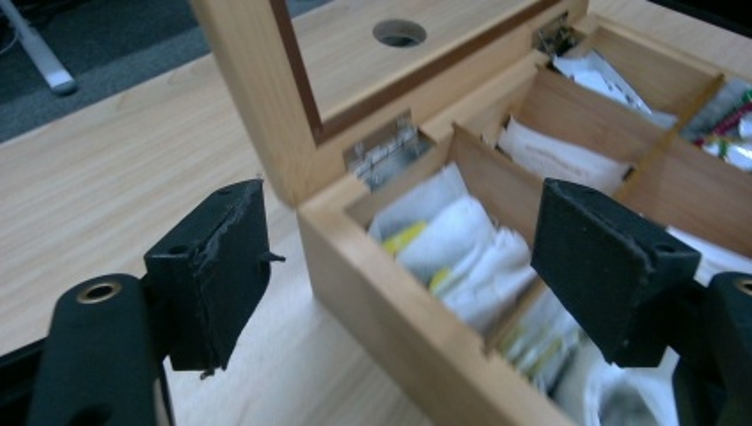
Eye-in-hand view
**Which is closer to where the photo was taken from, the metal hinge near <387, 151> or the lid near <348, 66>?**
The metal hinge

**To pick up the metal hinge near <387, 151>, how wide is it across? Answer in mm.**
19 mm

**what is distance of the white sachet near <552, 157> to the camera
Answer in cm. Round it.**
20 cm

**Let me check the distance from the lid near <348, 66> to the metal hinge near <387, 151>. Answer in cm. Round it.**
19 cm

